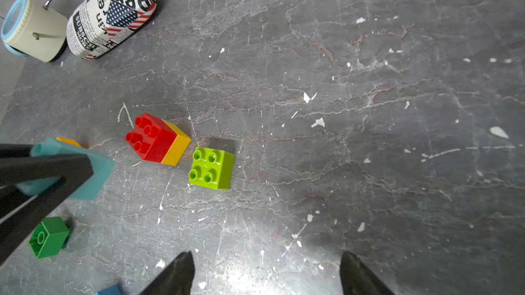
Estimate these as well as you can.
A guess about which side of the glossy blue oblong brick located at (51,147) the yellow brick located at (181,142) is on turned out incorrect. Which side was guessed, left or right?
left
In the camera view, does sliding the glossy blue oblong brick located at (51,147) away from the yellow brick located at (181,142) mean moving it right or left?
left
Does reaching the yellow brick located at (181,142) with the camera take a longer move than reaching the glossy blue oblong brick located at (51,147)?
yes
